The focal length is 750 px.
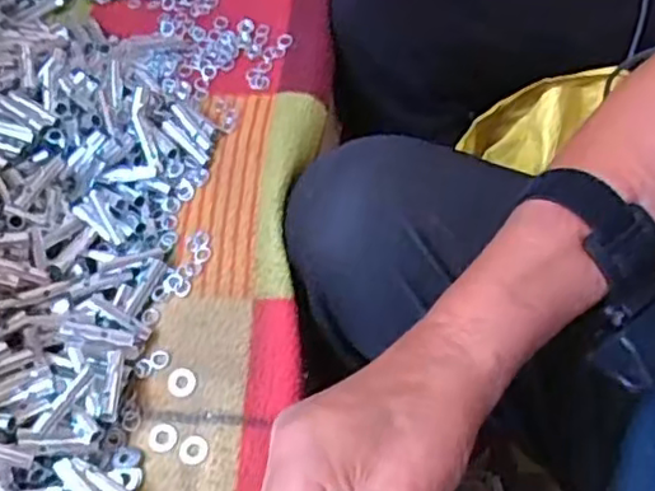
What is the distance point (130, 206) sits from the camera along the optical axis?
0.51m

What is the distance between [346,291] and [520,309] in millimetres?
145

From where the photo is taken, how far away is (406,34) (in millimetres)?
603

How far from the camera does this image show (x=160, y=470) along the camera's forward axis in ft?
1.41

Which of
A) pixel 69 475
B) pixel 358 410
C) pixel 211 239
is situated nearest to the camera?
pixel 358 410

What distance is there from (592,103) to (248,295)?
375 mm

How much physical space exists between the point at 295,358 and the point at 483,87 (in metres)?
0.31

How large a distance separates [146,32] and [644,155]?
40.9 cm

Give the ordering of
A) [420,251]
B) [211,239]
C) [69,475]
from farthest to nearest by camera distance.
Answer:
[211,239]
[420,251]
[69,475]

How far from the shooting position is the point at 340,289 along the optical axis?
464 mm

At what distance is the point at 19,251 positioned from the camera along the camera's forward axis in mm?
470

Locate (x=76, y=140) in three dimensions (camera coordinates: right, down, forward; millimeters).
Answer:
(-174, -73, 520)

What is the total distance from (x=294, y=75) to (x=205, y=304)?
0.668 ft

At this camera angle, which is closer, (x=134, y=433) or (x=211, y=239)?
(x=134, y=433)

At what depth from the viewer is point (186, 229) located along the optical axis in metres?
0.52

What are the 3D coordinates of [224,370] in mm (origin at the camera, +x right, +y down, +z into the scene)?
(-64, 77, 459)

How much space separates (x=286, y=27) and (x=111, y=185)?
0.20 meters

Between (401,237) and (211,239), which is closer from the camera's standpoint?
(401,237)

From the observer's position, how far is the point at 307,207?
0.47 metres

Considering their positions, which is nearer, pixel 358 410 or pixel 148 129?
pixel 358 410

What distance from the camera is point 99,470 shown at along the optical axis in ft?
1.39

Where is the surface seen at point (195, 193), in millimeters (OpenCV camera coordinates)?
(-94, -36, 529)

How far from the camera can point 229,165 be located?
53.9 centimetres
